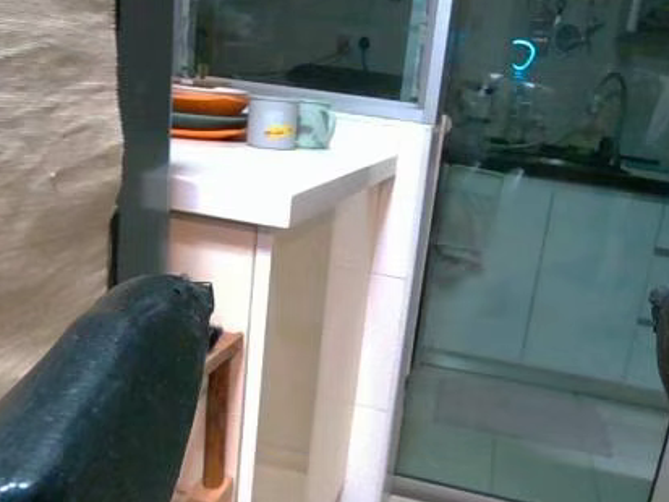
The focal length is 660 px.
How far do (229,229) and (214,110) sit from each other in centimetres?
34.6

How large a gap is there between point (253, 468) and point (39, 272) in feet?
1.452

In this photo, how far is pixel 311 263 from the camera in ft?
2.752

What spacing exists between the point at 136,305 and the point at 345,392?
106.7cm

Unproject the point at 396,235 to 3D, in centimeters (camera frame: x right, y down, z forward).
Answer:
(10.8, -2.7, 112.2)

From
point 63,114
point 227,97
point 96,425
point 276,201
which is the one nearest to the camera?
point 96,425

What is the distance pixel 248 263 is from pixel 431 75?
1.772ft

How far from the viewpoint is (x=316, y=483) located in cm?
105.0

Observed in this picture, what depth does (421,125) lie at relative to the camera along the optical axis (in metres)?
1.082

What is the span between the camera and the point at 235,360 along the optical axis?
2.400ft

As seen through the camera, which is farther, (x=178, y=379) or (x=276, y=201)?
(x=276, y=201)

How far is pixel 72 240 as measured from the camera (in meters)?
0.442

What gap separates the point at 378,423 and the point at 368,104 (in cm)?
57.6

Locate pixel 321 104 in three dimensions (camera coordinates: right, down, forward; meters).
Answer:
(-0.018, -0.234, 1.040)

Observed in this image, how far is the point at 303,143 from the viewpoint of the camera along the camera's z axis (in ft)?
3.379

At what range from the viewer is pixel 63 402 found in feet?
0.222

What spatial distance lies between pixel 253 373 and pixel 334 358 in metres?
0.294

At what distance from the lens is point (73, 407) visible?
0.067 meters

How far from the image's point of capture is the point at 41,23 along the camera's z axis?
0.386m

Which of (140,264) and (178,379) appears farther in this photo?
(140,264)

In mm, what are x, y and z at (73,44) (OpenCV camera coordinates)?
(-159, -127, 412)

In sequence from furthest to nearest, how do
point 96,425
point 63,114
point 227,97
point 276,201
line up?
1. point 227,97
2. point 276,201
3. point 63,114
4. point 96,425

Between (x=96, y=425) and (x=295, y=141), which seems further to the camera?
(x=295, y=141)
